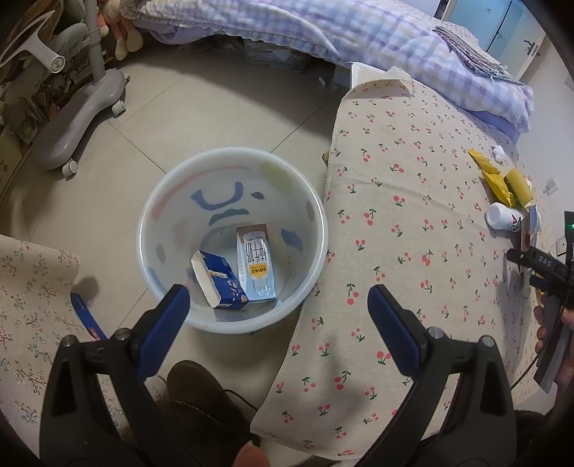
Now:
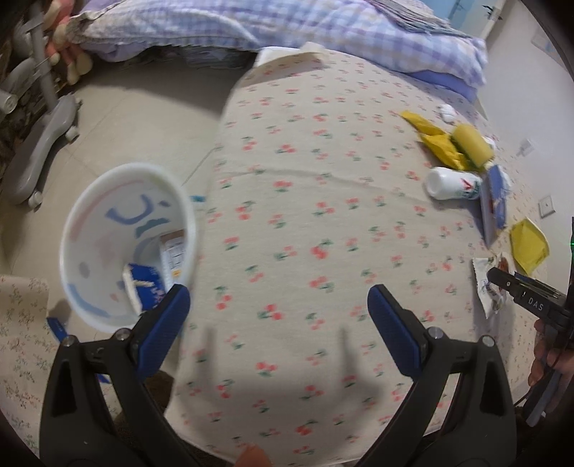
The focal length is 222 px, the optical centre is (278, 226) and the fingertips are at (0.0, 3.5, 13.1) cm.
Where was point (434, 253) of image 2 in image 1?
[489, 271]
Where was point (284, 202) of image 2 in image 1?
[400, 215]
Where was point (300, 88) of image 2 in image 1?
[395, 112]
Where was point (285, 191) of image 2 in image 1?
[399, 205]
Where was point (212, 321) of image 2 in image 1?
[341, 315]
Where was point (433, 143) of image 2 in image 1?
[493, 181]
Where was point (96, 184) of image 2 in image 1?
[191, 163]
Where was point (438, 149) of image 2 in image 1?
[496, 187]
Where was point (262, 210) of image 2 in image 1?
[384, 219]
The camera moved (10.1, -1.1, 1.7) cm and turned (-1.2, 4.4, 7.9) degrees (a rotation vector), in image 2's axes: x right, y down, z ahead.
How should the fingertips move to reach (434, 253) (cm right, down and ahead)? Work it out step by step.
Same point in image 1: (489, 271)
Lens distortion: too large to triangulate
Depth by eye ≈ 18.7 cm
Right of the camera ≈ 16.3 cm
Down from the camera ≈ 2.8 cm
From the fingertips = (right, down, depth) - fingertips = (16.3, 2.8, 18.7) - (0.0, 3.5, 13.1) = (16.3, -0.7, 5.6) cm
If I closed now, would that point be between the fingertips? no
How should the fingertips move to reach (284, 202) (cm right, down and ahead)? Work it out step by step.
Same point in image 1: (400, 215)
Lens distortion: too large to triangulate
Depth by eye ≈ 19.5 cm
Right of the camera = (x - centre x) · depth / focal length = (284 - 278) · 19.5 / 222 = 0.5 cm
Down from the camera = (y - centre y) · depth / focal length = (202 - 226) · 19.5 / 222 = -2.1 cm
From the fingertips = (right, down, depth) - fingertips = (0.5, -2.1, 19.5) - (0.0, 3.5, 13.1) = (0.5, -5.6, 6.4) cm
If I closed now, would that point be between the fingertips? no
